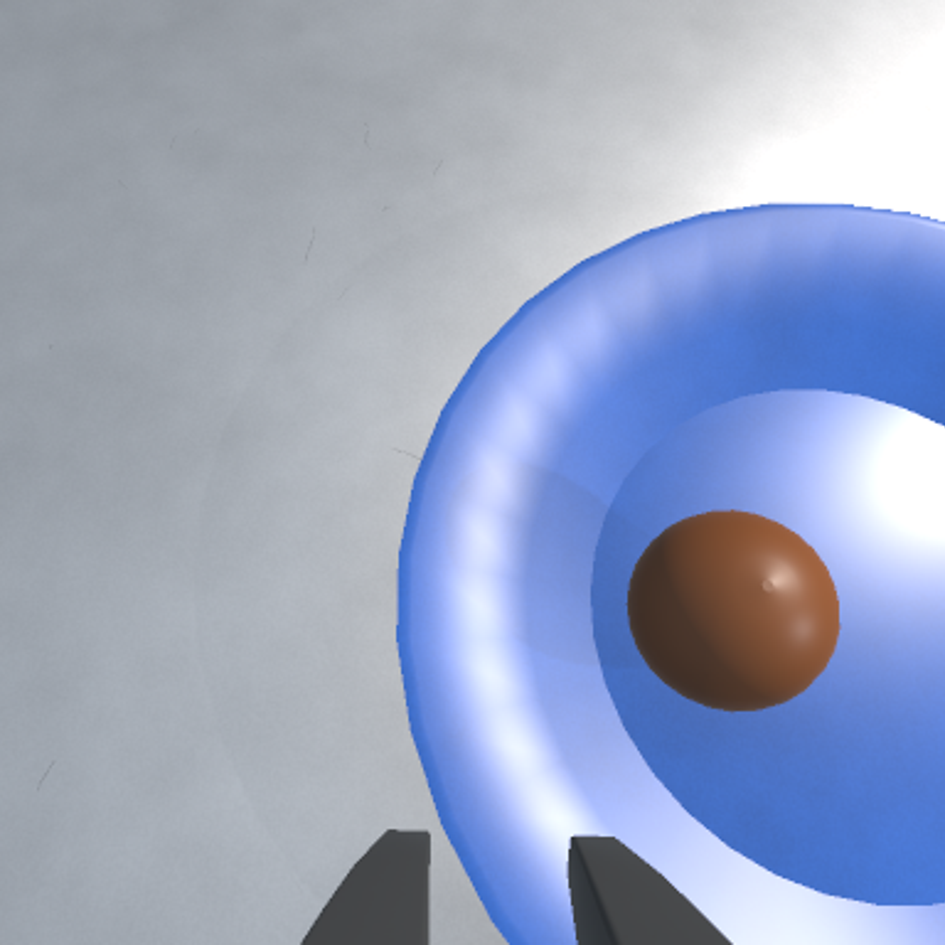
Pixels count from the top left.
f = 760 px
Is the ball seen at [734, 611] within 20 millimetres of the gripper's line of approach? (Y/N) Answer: N
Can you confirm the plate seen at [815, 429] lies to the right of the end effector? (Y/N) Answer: Y
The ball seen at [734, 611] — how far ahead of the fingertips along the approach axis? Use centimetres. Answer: 4.6 centimetres
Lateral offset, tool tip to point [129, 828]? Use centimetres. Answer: 7.3 centimetres left
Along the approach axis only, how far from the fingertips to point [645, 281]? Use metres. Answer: 0.118 metres
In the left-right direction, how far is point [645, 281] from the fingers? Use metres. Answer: 0.044 metres right
